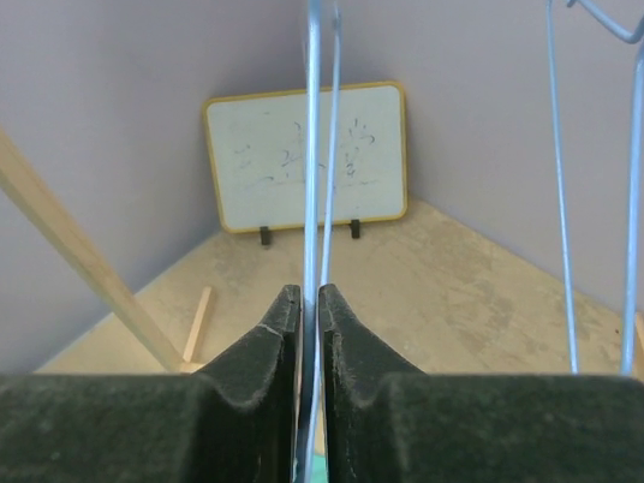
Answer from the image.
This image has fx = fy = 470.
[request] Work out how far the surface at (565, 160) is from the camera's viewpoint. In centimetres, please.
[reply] I'd estimate 57.1 cm.
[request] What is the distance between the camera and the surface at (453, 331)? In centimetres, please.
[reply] Roughly 65.3 cm.
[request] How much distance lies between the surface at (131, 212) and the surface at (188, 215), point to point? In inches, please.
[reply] About 4.0 in, straight-line.
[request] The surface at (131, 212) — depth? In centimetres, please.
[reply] 69.4 cm from the camera.
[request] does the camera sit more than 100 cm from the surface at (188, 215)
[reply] No
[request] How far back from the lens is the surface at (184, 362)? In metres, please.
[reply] The surface at (184, 362) sits about 0.609 m away.
